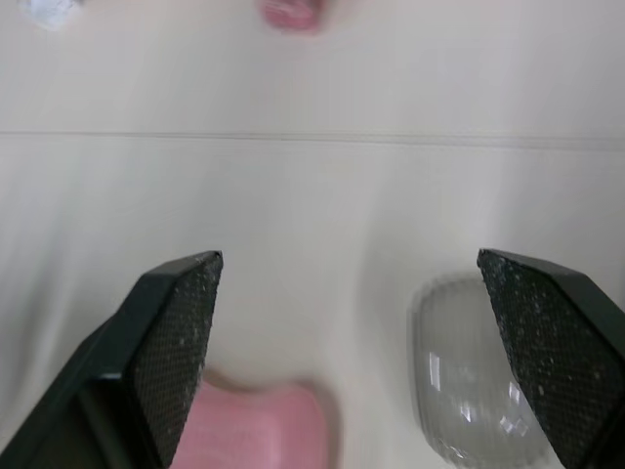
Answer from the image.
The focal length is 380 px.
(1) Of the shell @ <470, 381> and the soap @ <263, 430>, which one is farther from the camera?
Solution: The soap
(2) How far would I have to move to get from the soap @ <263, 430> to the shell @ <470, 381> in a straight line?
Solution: 3.2 in
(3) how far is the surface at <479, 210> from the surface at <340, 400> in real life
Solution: 3.4 in
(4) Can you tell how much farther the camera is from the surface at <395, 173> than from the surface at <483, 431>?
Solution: 2.2 in
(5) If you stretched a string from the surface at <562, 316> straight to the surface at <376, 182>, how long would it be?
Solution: 4.3 in
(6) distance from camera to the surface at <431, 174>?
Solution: 6.1 in
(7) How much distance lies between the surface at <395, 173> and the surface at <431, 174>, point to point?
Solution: 0.6 in
